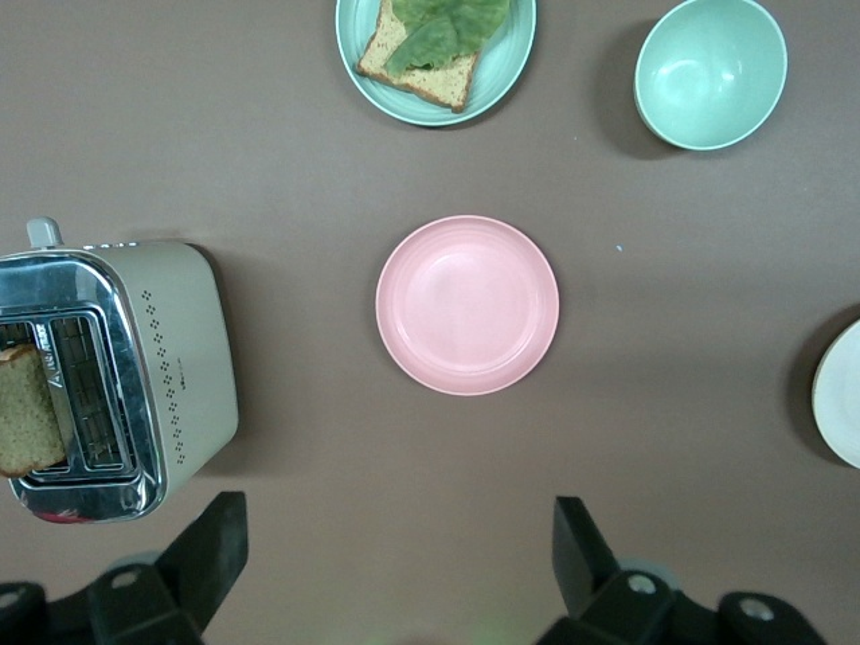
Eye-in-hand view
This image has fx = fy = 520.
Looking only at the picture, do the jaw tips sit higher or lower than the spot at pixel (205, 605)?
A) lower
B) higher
B

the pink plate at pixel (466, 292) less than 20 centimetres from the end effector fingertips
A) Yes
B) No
B

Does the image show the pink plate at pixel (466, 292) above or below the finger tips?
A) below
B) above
B

